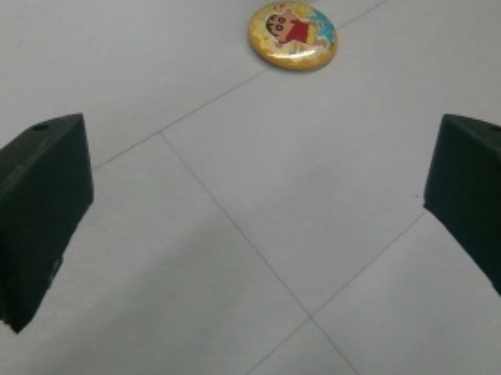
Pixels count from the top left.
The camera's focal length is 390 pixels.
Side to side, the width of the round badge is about 0.042 meters.
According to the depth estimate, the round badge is 0.186 meters from the camera.
